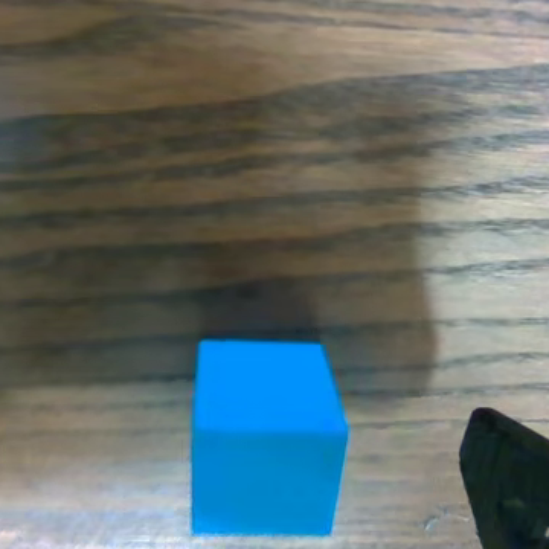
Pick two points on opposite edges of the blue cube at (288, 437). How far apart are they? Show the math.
Real size ≈ 2.4 cm
Edge pixels: (192, 437), (346, 437)
Size in the image = 346 − 192 = 154 px
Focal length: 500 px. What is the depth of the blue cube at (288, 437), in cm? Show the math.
Distance from the camera = focal length × real size ÷ size in the image = 500 × 2.4 ÷ 154 = 7.8 cm
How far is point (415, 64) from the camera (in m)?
0.08
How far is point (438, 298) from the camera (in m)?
0.10
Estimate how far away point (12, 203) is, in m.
0.09
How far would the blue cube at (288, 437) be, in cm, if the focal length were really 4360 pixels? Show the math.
Distance from the camera = focal length × real size ÷ size in the image = 4360 × 2.4 ÷ 154 = 67.9 cm
